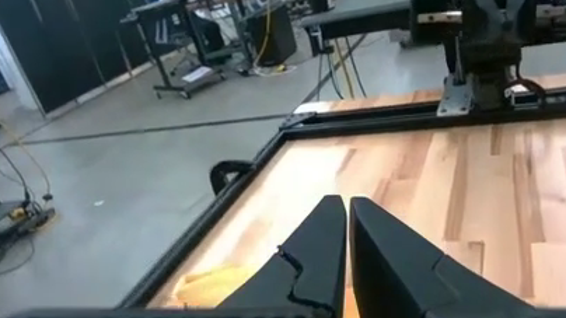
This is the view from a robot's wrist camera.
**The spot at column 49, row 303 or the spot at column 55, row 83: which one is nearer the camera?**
the spot at column 49, row 303

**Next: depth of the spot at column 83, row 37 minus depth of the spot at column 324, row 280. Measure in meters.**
4.47 m

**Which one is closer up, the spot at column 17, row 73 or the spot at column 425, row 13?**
the spot at column 425, row 13

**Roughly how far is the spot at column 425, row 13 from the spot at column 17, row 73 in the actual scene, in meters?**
4.57 m

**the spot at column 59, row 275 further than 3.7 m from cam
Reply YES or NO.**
NO

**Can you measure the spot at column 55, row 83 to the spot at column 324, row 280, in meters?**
4.97 m

